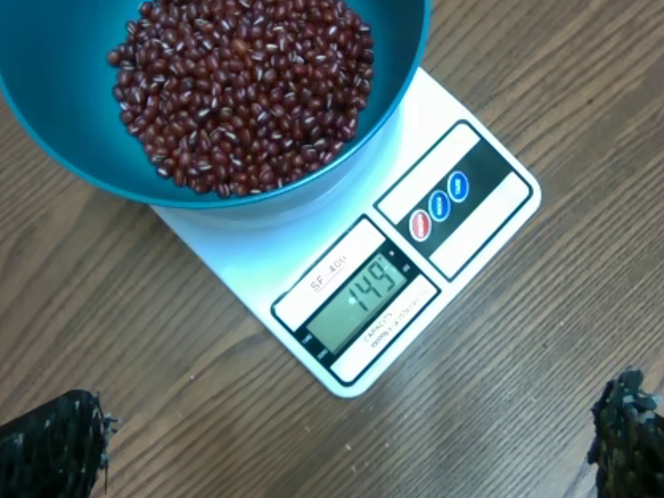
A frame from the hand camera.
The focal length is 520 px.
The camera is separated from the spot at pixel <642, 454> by 8.1 cm.
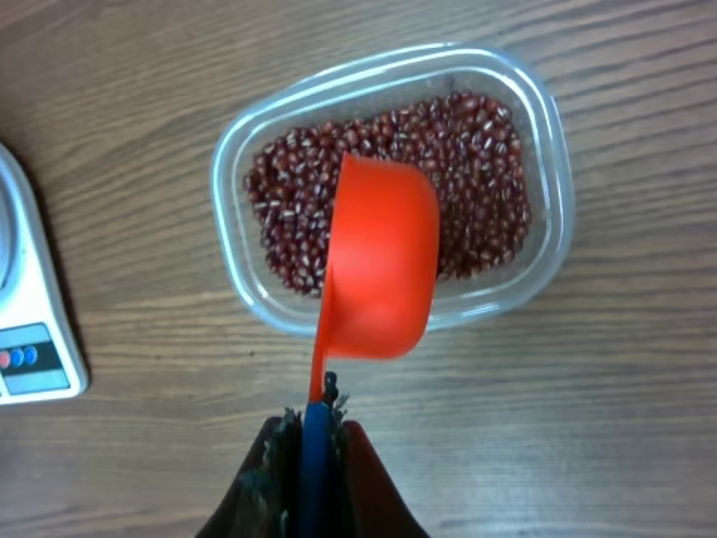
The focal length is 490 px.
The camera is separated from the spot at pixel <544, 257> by 20.7 cm.
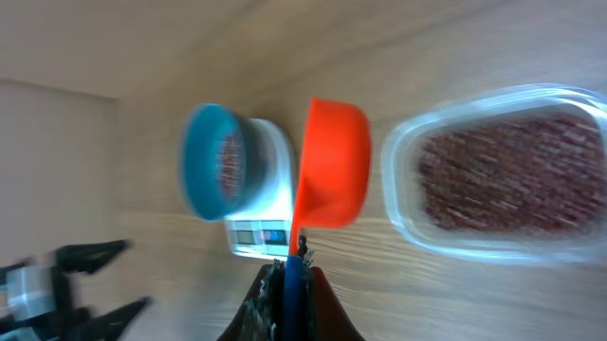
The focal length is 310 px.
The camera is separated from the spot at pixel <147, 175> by 85.8 cm.
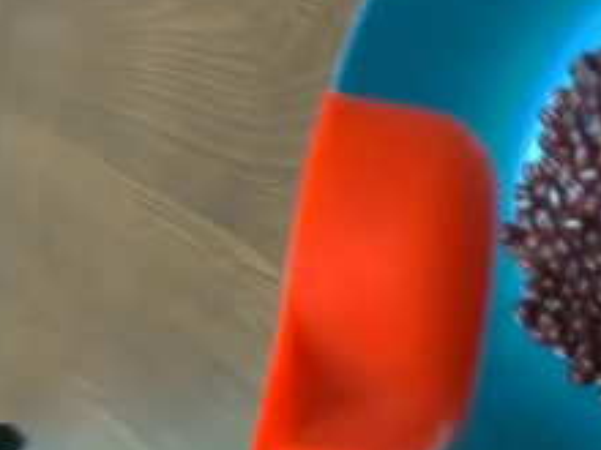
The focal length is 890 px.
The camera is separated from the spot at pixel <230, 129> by 51.7 cm.
